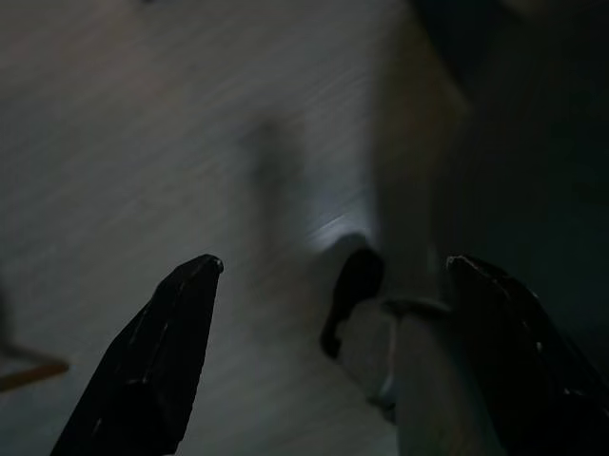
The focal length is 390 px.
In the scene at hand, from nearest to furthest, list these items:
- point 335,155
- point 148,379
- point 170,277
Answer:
point 148,379, point 170,277, point 335,155

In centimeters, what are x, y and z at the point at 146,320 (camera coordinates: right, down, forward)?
(-3.2, 1.9, 7.6)

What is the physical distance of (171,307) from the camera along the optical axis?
7.9 centimetres

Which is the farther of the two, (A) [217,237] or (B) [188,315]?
(A) [217,237]

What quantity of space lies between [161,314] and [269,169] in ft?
1.941

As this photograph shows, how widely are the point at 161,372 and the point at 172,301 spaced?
0.048 ft

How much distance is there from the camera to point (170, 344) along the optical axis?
0.076 metres

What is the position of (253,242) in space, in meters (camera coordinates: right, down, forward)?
(-0.093, 0.027, 0.660)

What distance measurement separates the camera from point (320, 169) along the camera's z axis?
2.142ft

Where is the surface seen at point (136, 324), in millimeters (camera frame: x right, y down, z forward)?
(-34, 20, 77)

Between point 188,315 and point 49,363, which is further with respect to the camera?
point 49,363

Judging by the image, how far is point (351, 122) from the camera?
0.646 metres

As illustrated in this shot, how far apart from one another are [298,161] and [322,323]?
0.910ft

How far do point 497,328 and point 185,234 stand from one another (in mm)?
637

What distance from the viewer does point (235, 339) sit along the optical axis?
2.173 ft

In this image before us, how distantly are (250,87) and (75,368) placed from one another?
58.2 centimetres

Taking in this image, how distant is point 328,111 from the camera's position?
2.126 ft

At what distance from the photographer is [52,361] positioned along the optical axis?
69.2 centimetres

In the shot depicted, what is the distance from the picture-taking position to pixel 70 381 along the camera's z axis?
684mm

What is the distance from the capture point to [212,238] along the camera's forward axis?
2.179 ft

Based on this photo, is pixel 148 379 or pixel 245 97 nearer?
pixel 148 379

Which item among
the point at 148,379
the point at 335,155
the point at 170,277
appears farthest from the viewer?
the point at 335,155

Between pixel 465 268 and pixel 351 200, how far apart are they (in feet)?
1.804
